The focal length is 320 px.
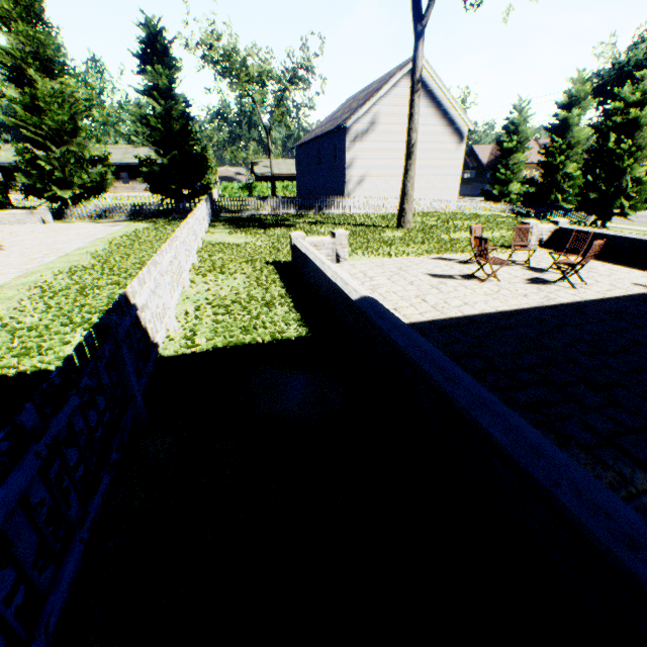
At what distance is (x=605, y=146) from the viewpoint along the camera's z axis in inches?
1687

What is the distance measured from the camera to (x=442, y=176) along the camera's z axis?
88.0 feet

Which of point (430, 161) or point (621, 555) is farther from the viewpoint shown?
point (430, 161)

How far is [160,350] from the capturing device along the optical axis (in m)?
5.37

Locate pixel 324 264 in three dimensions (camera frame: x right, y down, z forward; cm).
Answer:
(1, -127, 696)

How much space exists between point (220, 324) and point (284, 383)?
2.45 m

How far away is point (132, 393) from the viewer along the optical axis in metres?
3.49

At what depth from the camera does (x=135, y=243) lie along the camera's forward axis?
552 inches

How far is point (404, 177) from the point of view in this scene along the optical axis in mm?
16266

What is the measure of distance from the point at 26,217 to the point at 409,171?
2283cm

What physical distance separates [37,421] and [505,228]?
62.3 ft

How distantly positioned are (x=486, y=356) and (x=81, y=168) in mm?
27870

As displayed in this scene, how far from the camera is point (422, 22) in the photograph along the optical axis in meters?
14.1

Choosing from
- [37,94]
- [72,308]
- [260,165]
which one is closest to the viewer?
[72,308]

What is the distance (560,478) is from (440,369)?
51.0 inches

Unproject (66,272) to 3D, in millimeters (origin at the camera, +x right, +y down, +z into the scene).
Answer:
(-7829, -1553, 9844)

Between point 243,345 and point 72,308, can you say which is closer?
point 243,345

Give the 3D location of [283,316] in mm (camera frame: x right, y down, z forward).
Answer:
(-797, -131, 6453)

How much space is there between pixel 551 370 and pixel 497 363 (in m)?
0.69

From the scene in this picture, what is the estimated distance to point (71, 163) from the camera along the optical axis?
802 inches

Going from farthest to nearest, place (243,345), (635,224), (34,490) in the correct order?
1. (635,224)
2. (243,345)
3. (34,490)

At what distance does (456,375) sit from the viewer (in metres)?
3.01

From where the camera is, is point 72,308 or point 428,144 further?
point 428,144
